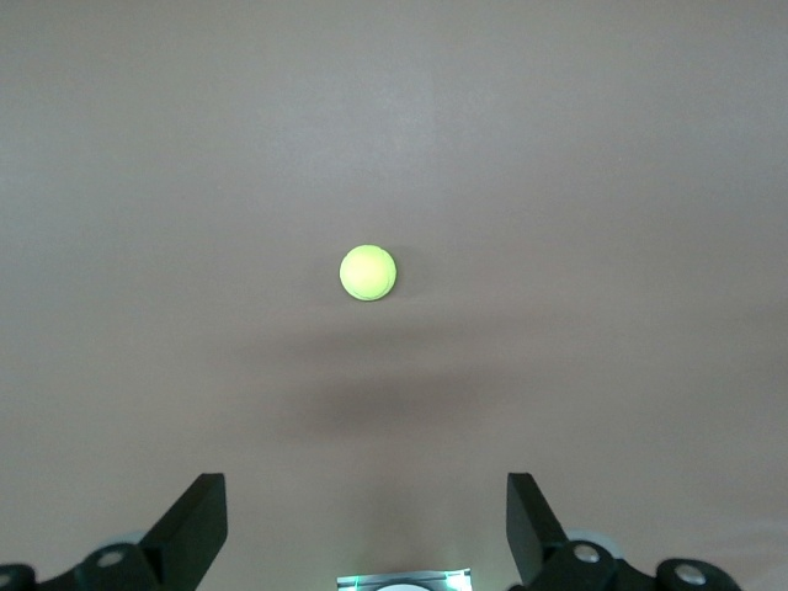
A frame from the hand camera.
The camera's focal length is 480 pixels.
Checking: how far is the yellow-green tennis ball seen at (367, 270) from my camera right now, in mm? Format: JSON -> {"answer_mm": 542}
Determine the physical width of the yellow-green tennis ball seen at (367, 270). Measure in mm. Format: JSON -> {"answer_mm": 64}
